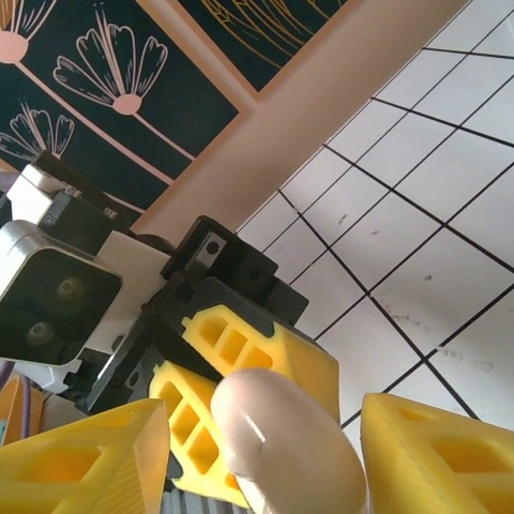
how far left or right do the fingers have to go to be in line with the pale beige plastic earbud @ 295,465
(Unit: cm)
0.6 to the right
